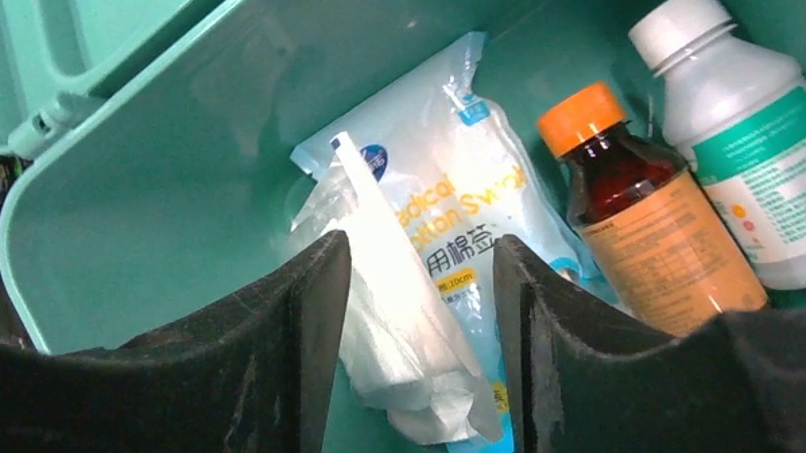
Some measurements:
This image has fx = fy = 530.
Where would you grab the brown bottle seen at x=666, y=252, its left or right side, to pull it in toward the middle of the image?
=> left
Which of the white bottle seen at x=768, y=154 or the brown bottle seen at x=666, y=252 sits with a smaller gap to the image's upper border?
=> the white bottle
